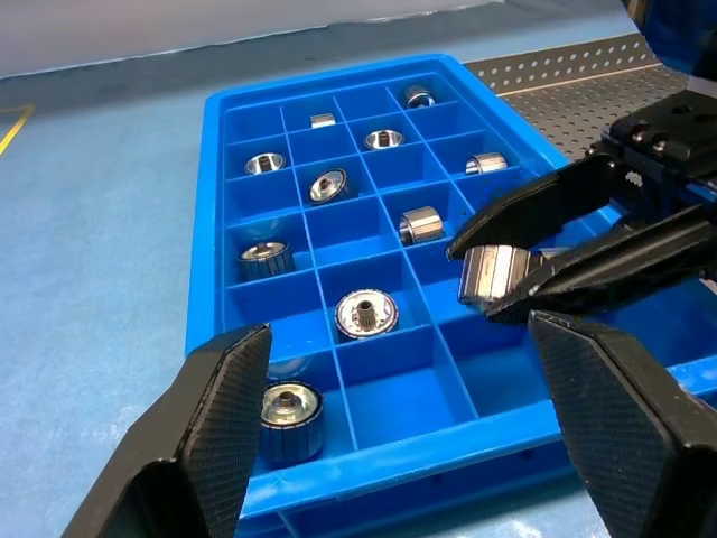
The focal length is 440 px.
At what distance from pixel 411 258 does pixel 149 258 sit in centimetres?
19.1

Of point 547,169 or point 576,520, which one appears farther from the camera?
point 547,169

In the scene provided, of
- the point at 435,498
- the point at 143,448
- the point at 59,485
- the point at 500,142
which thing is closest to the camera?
the point at 143,448

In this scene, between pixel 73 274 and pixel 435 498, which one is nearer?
pixel 435 498

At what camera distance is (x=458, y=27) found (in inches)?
23.68

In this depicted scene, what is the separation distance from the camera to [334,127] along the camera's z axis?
353mm

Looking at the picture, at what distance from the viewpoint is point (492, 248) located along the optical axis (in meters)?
0.161

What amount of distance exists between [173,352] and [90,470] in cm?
7.1

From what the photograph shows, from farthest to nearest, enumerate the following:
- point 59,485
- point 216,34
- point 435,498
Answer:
1. point 216,34
2. point 59,485
3. point 435,498

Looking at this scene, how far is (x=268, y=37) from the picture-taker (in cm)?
61.8

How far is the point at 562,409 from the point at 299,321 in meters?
0.182

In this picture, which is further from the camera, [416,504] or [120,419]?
[120,419]

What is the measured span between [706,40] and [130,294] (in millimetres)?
316

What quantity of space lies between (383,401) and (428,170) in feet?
0.602

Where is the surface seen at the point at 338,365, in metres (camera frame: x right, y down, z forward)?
(-0.009, 0.043, 0.200)

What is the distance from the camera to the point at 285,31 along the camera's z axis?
0.629 metres

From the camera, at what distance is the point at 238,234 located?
274mm

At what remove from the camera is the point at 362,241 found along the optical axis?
299mm

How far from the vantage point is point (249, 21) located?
0.613 m

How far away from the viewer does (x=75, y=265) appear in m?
0.316

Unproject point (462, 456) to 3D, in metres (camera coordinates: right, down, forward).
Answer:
(0.035, 0.061, 0.145)

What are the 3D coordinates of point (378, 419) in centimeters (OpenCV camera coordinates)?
(1.0, 7.1, 21.2)

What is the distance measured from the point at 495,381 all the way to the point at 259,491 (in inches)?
5.14
